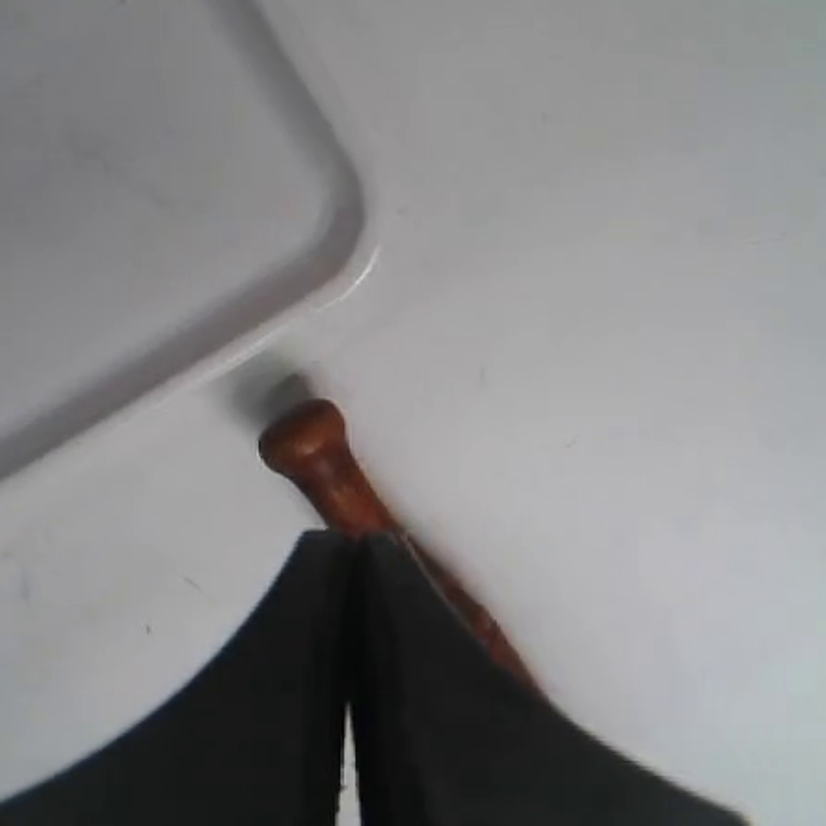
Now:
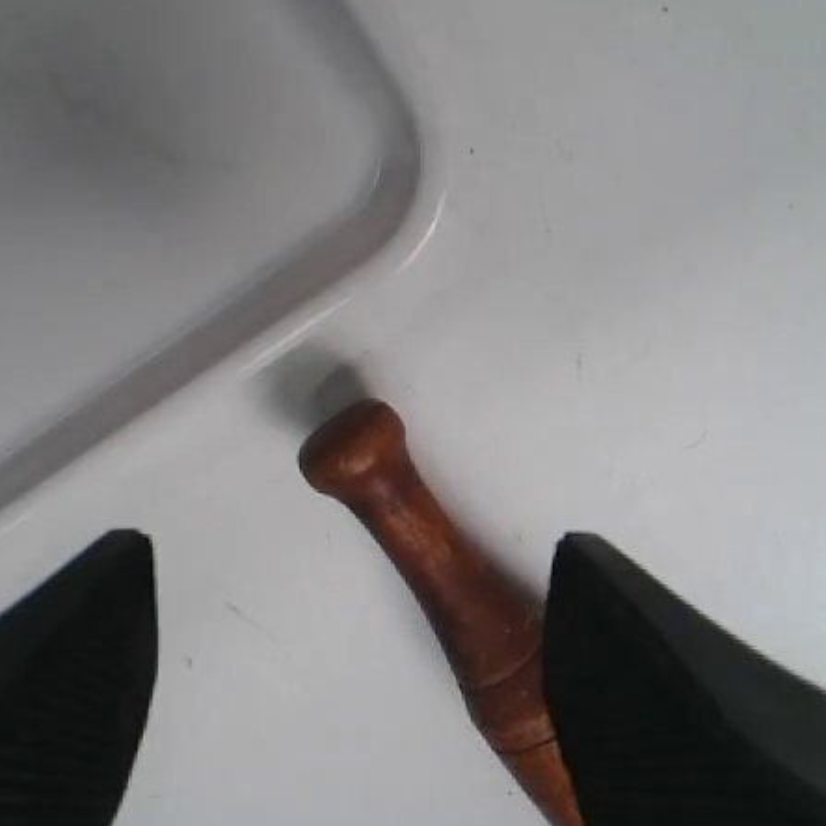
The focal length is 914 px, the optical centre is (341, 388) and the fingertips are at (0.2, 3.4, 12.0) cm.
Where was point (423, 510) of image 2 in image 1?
[359, 488]
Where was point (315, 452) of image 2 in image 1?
[271, 439]
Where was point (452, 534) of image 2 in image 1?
[382, 510]
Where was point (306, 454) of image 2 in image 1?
[264, 440]
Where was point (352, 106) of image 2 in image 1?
[309, 170]
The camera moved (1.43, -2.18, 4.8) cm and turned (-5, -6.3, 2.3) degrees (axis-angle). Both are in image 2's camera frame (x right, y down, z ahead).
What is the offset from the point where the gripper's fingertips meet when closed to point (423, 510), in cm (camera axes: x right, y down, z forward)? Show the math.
In image 1: (359, 488)
Lens distortion: small
With the camera's turn undone = (359, 488) rotated by (5, 6.3, -2.3) degrees = (462, 405)
Shift in y = 405 - 510 = -105 px
Pixels from centre = 405 - 388 = 17 px
Depth = (focal length × move down - pixels from centre × move ahead) / shift = (914 × (-2.18) - 17 × 4.8) / (-105) = (-1992.52 - 81.6) / (-105) = -2074.12 / (-105) = 19.8 cm
Right of the camera = (x - centre x) × depth / focal length = (423 - 341) × 19.8 / 914 = 1.8 cm
Down from the camera = (y - centre y) × depth / focal length = (510 - 388) × 19.8 / 914 = 2.6 cm
From the fingertips = (right, down, depth) - fingertips = (1.8, 2.6, 19.8) - (0.2, 3.4, 12.0) = (1.6, -0.8, 7.8) cm
Between the fingers? no
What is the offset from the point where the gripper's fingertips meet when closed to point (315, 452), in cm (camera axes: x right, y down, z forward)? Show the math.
In image 1: (271, 439)
Lens distortion: small
With the camera's turn undone = (271, 439) rotated by (5, 6.3, -2.3) degrees = (372, 360)
Shift in y = 360 - 452 = -92 px
Pixels from centre = 360 - 388 = -28 px
Depth = (focal length × move down - pixels from centre × move ahead) / shift = (914 × (-2.18) - (-28) × 4.8) / (-92) = (-1992.52 - (-134.4)) / (-92) = -1858.12 / (-92) = 20.2 cm
Right of the camera = (x - centre x) × depth / focal length = (315 - 341) × 20.2 / 914 = -0.6 cm
Down from the camera = (y - centre y) × depth / focal length = (452 - 388) × 20.2 / 914 = 1.4 cm
From the fingertips = (right, down, depth) - fingertips = (-0.6, 1.4, 20.2) - (0.2, 3.4, 12.0) = (-0.8, -2.0, 8.2) cm
Between the fingers? no
